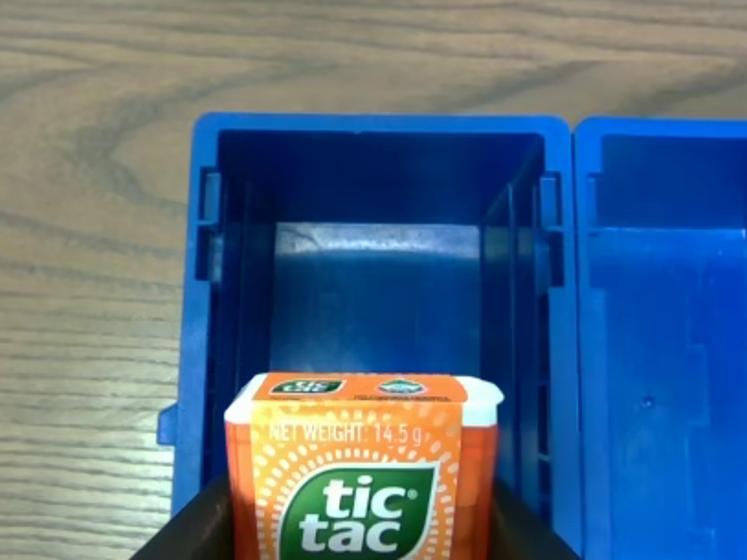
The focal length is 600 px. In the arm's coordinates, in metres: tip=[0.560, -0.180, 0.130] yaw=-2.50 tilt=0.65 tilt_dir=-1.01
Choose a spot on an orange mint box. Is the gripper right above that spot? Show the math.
Orange mint box: at (362, 494)
Going straight down, the gripper lands at: (350, 513)
Error right in the picture ≈ 0.001 m
Error up in the picture ≈ 0.007 m
Picture right, in the arm's axes = (cos(yaw), sin(yaw)) = (cos(-2.50), sin(-2.50)) = (-0.801, -0.598)
Picture up, in the arm's axes = (-sin(yaw), cos(yaw)) = (0.598, -0.801)
Move = error right × picture right + error up × picture up = 0.001 × (-0.801, -0.598) + 0.007 × (0.598, -0.801) = (0.003, -0.006) m
Target = tip + move = (0.560, -0.180) + (0.003, -0.006) = (0.563, -0.186) m
Distance to move = √(0.003² + (-0.006)²) = 0.007 m
Lined up (within 0.02 m)? 0.007 < 0.02, so yes
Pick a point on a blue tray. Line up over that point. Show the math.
Blue tray: at (380, 131)
Going straight down, the gripper lands at: (350, 513)
Error right in the picture ≈ 0.007 m
Error up in the picture ≈ 0.087 m
Picture right, in the arm's axes = (cos(yaw), sin(yaw)) = (cos(-2.50), sin(-2.50)) = (-0.801, -0.598)
Picture up, in the arm's axes = (-sin(yaw), cos(yaw)) = (0.598, -0.801)
Move = error right × picture right + error up × picture up = 0.007 × (-0.801, -0.598) + 0.087 × (0.598, -0.801) = (0.046, -0.074) m
Target = tip + move = (0.560, -0.180) + (0.046, -0.074) = (0.606, -0.254) m
Distance to move = √(0.046² + (-0.074)²) = 0.087 m
Already lined up (within 0.02 m)? 0.087 ≥ 0.02, so no
